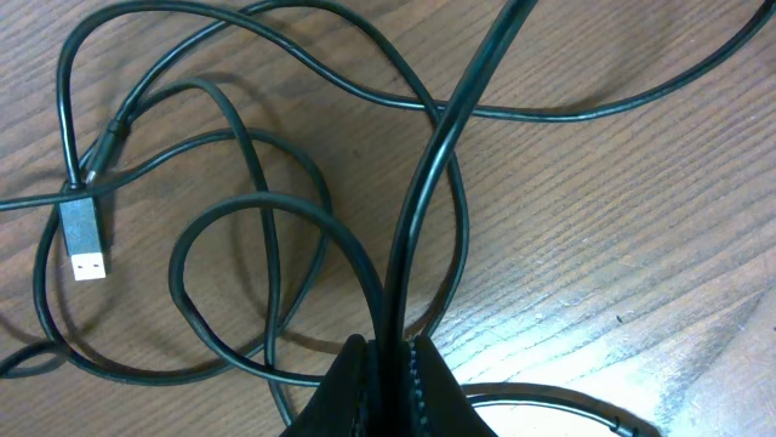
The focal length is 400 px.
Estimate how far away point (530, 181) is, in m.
0.173
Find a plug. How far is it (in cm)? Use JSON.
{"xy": [79, 213], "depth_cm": 18.2}
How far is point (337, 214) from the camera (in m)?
0.180
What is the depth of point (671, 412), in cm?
16.2
